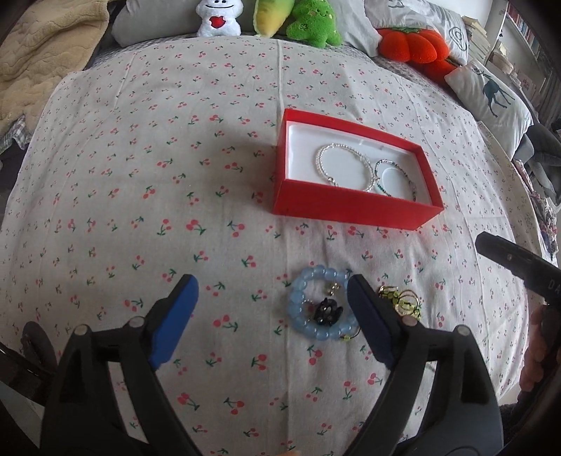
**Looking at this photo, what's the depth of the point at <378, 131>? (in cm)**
Approx. 20.5cm.

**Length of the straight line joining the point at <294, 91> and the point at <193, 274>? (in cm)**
Approx. 30.5cm.

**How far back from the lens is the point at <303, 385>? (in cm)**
Approx. 13.2cm.

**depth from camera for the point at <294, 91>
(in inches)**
Approx. 11.9in.

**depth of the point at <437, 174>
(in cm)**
Approx. 26.8cm.

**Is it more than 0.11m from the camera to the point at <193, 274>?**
Yep.

